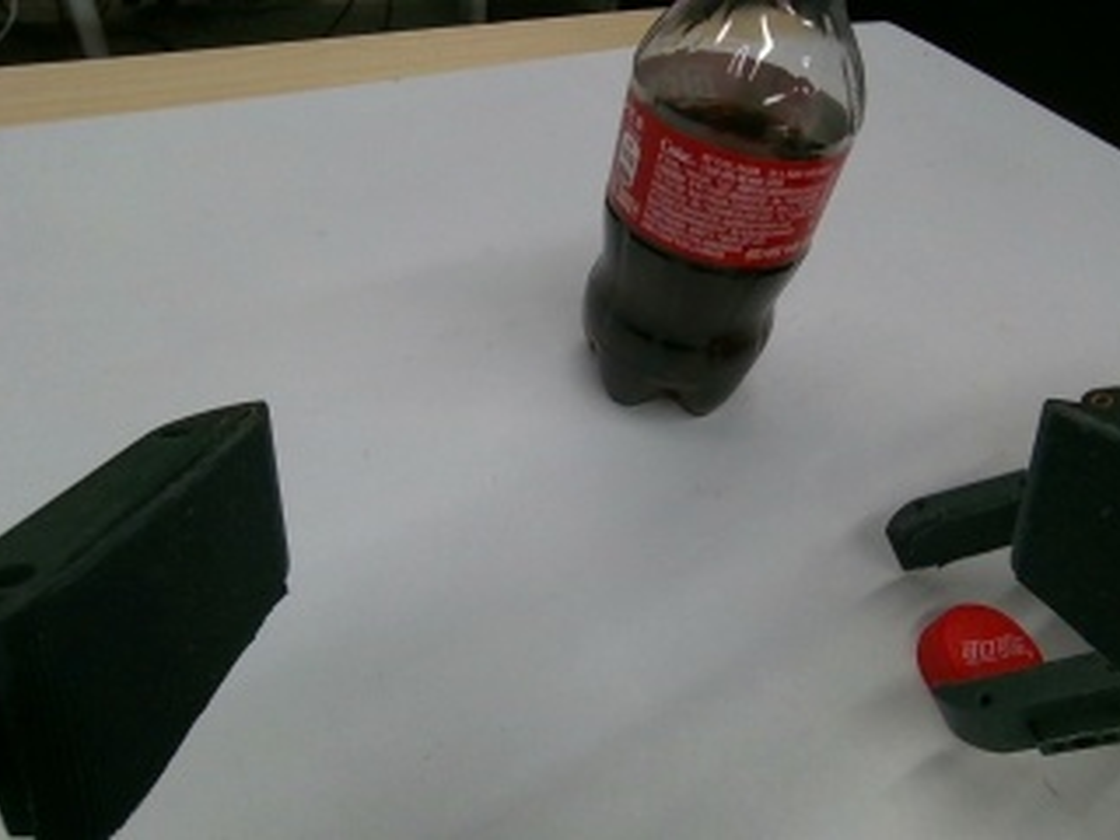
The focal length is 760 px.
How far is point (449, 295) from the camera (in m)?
0.276
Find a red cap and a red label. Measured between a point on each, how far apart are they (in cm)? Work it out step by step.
Red cap: at (978, 645), depth ≈ 19.7 cm
Red label: at (726, 204), depth ≈ 19.4 cm
Offset in the image plane ≈ 13.2 cm
Depth offset = 19.7 − 19.4 = 0.3 cm
Total distance = √(offset in the image plane² + depth offset²) = √(13.2² + 0.3²) = 13.2 cm
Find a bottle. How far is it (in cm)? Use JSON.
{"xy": [740, 124], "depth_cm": 18.3}
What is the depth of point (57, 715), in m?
0.058
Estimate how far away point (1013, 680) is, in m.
0.176
